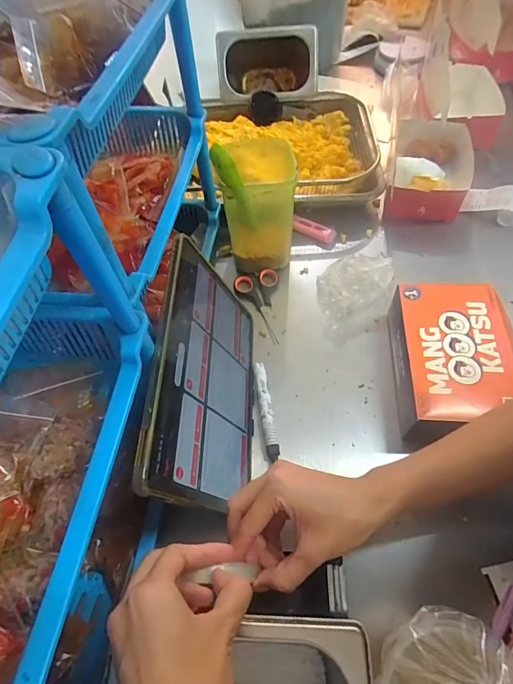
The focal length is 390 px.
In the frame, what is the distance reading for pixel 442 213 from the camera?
581mm

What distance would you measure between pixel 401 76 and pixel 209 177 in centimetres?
49.6

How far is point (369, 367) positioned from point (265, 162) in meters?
0.380

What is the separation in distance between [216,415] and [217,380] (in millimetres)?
37

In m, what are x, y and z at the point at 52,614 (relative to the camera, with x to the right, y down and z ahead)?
(-0.117, 0.156, 0.225)

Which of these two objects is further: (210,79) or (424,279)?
(424,279)

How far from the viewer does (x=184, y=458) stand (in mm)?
319

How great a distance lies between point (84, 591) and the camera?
371 mm

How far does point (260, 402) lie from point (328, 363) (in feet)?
0.336

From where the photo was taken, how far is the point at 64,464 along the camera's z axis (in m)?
0.285

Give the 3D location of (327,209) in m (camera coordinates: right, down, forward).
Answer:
(0.113, -0.212, 0.616)

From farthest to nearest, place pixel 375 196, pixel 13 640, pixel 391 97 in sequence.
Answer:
pixel 391 97, pixel 375 196, pixel 13 640

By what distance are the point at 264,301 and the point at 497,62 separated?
2.252 feet

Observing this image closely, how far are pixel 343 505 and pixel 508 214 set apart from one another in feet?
1.691

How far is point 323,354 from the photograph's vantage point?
1.626ft

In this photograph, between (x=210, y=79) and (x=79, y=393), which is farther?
(x=210, y=79)

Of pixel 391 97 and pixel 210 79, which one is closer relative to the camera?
pixel 391 97

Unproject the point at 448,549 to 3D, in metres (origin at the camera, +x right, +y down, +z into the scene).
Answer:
(0.188, 0.203, 0.377)

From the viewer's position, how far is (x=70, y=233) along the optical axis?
216mm

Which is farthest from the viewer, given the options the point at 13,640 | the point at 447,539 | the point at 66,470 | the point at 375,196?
the point at 375,196

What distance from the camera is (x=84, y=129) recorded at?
22.6 centimetres

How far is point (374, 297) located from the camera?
503 mm

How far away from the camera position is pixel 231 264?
0.588 metres
